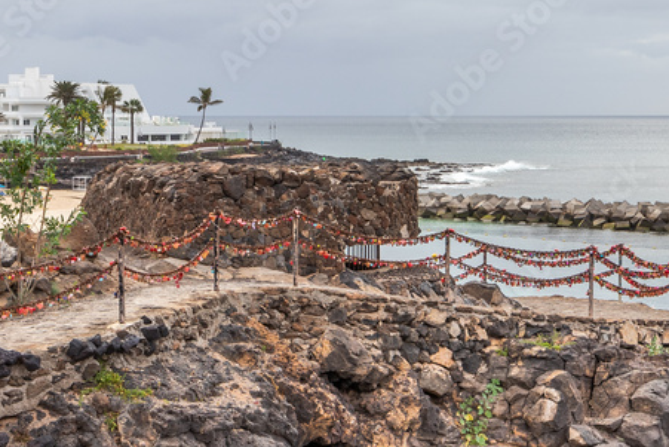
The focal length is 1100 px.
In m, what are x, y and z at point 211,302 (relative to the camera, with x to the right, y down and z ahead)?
(-1.88, 1.21, 16.91)

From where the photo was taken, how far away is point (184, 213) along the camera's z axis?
871 inches

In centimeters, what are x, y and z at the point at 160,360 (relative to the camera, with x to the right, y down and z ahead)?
(-227, 180, 1449)

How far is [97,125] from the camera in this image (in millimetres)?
21015

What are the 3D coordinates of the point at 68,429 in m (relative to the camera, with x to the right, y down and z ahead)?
(-2.97, 2.31, 12.35)

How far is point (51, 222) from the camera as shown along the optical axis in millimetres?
20742

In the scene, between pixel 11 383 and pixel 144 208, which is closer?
pixel 11 383

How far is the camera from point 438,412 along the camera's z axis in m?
16.9

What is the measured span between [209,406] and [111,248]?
22.7 ft

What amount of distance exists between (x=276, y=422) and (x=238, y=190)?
8.32m

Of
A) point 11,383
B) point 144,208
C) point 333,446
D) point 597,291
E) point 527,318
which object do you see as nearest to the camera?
point 11,383

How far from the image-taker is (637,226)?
6975 centimetres

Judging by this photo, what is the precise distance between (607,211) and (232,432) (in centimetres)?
6186

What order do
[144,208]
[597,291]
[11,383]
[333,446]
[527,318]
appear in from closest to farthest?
[11,383] → [333,446] → [527,318] → [144,208] → [597,291]

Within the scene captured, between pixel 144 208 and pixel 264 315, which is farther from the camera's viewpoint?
pixel 144 208

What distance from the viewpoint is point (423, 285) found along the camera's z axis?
2123cm

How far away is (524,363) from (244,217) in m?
6.77

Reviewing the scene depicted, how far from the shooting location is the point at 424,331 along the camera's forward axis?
18.4 metres

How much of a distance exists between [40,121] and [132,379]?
290 inches

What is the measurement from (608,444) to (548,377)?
158 centimetres

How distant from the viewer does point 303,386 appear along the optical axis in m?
15.9

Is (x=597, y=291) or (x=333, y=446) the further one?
(x=597, y=291)

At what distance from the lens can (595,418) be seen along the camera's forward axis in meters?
17.5
